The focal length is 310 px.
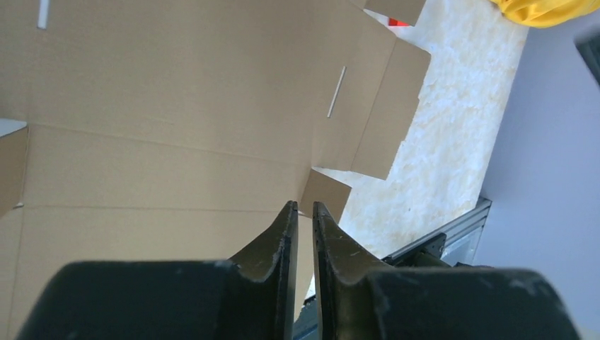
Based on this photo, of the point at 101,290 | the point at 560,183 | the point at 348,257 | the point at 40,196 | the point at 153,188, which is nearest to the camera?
the point at 101,290

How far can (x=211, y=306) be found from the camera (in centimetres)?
3.4

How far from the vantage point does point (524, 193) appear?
0.72 meters

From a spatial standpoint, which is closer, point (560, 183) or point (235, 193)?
point (235, 193)

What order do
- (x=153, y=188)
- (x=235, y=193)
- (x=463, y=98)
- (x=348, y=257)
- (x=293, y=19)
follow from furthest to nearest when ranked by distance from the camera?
(x=463, y=98) → (x=235, y=193) → (x=293, y=19) → (x=153, y=188) → (x=348, y=257)

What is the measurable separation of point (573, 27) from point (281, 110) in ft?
2.12

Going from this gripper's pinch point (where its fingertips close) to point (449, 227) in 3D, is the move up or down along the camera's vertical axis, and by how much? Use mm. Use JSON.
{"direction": "down", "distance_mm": 108}

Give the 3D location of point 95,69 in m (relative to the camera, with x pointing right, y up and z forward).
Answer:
(-0.146, 0.070, 0.211)

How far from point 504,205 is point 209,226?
752 millimetres

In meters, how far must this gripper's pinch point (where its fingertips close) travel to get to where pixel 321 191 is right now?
0.22

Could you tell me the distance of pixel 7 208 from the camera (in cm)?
21.0

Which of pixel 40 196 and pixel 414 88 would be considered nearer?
pixel 40 196

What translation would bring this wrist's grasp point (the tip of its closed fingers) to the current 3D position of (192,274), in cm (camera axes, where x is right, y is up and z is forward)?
(-1.2, 0.8, -11.7)

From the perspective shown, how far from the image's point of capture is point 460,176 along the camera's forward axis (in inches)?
24.75

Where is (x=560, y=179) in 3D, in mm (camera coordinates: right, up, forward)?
(556, -21, 657)

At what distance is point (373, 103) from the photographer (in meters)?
0.39

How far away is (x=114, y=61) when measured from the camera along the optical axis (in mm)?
216

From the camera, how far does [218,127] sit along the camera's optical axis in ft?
0.92

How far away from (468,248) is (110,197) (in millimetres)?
834

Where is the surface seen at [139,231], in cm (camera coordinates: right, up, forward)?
(-14.7, -5.4, 27.1)

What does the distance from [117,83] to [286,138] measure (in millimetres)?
161

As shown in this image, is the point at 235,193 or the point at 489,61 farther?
the point at 489,61

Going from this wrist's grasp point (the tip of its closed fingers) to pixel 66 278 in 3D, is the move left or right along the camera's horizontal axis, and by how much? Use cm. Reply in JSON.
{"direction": "left", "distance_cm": 2.6}

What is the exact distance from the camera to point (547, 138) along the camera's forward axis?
661 mm

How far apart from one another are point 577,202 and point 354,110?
0.60 meters

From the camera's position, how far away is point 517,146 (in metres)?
0.71

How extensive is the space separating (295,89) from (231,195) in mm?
127
